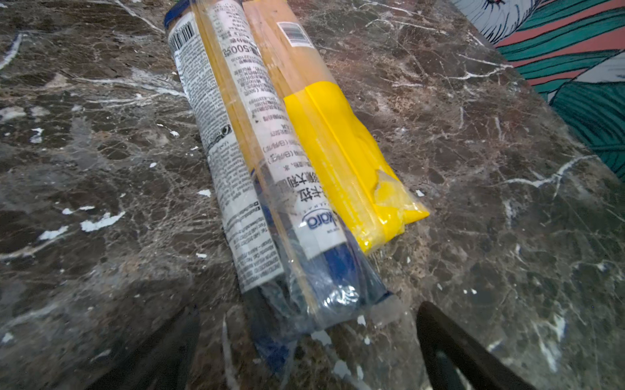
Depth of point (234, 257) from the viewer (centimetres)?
It's 11.9 cm away.

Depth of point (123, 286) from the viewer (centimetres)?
It's 11.9 cm away.

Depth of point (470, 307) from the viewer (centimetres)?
It's 15.8 cm away.

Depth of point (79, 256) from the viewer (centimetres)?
It's 12.0 cm away.

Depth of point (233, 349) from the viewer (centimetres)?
It's 11.8 cm away.

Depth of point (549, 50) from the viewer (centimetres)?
It's 38.6 cm away.

